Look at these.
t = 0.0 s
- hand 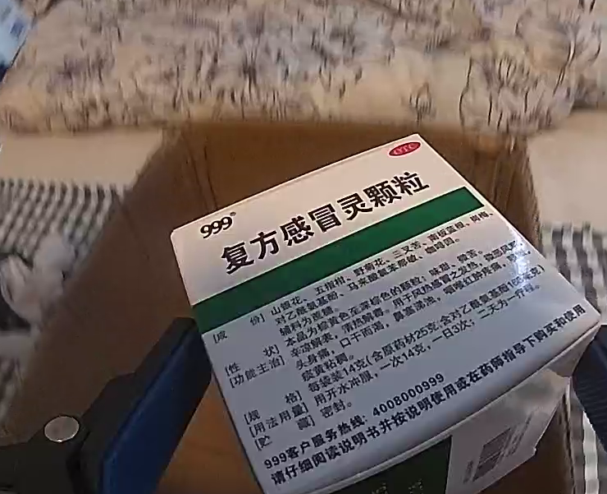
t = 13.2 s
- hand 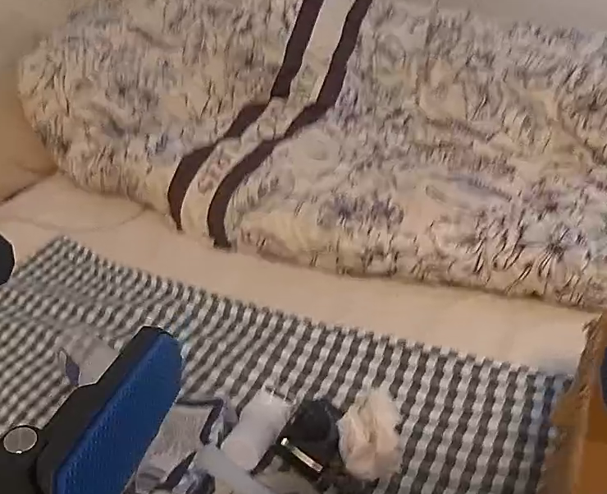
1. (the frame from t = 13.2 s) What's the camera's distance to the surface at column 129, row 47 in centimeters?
95.4 centimetres
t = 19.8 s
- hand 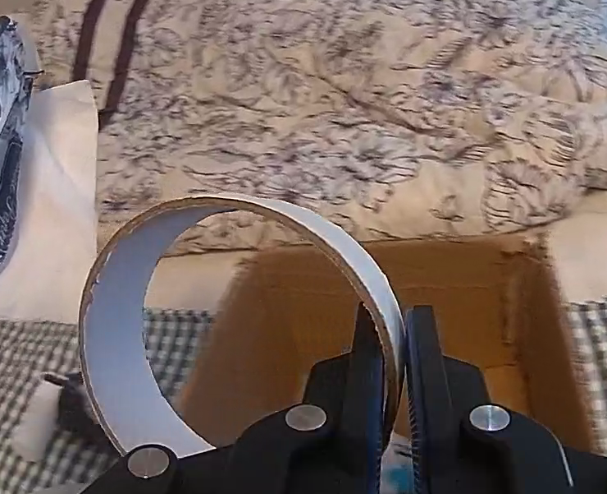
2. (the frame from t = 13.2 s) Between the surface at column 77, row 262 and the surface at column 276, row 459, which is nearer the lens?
the surface at column 276, row 459
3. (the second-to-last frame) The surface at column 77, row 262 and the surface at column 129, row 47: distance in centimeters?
49.5 centimetres
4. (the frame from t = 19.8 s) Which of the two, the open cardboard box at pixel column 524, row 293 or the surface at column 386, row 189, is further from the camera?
the surface at column 386, row 189
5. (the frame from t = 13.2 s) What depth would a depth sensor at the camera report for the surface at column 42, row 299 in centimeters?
63.0 centimetres
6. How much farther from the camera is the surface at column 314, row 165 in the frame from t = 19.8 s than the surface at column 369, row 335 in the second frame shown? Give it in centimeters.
9.7 centimetres
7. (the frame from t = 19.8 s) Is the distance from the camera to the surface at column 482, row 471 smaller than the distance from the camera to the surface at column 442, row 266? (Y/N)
Y
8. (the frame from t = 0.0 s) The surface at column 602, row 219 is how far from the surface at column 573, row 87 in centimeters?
14.3 centimetres
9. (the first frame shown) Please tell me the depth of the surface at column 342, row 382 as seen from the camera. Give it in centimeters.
9.3 centimetres
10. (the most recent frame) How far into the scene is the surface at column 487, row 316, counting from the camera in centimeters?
38.3 centimetres
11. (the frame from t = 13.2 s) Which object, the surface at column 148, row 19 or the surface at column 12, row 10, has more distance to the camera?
the surface at column 12, row 10
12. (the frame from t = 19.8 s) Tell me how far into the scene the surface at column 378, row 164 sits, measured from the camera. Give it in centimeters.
60.7 centimetres
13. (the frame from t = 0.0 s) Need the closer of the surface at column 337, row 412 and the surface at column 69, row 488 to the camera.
the surface at column 69, row 488
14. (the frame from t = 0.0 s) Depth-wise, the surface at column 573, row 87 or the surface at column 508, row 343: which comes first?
the surface at column 508, row 343
